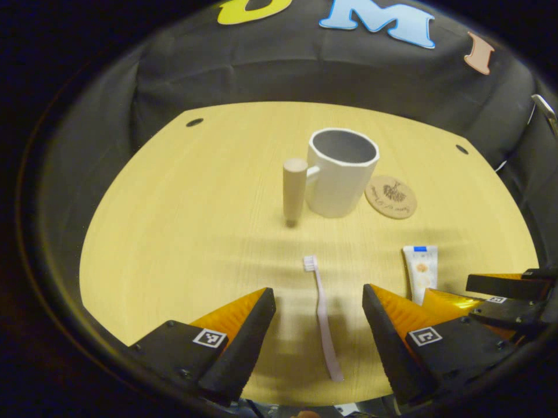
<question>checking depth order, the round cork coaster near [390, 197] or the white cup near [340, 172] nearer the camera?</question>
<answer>the white cup</answer>
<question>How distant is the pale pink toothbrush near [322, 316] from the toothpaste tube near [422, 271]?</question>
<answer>13.4 cm</answer>
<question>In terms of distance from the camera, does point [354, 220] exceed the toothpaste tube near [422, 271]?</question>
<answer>yes</answer>
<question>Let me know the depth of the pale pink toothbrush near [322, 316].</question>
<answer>16.6 cm</answer>
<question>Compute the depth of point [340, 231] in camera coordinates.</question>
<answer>23.8 cm</answer>
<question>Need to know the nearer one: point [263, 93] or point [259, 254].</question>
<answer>point [259, 254]</answer>
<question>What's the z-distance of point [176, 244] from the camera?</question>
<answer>24.1 cm</answer>
